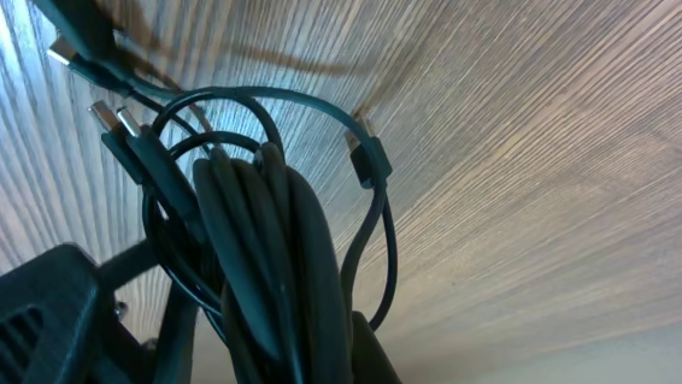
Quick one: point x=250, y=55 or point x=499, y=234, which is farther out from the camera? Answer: point x=499, y=234
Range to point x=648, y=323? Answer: 0.421m
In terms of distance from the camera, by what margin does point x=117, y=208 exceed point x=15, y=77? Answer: 0.082m
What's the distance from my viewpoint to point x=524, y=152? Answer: 0.188m
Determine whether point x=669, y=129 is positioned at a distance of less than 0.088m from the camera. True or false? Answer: false
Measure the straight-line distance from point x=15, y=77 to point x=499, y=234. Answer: 0.265m
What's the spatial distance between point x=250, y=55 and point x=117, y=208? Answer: 0.148m
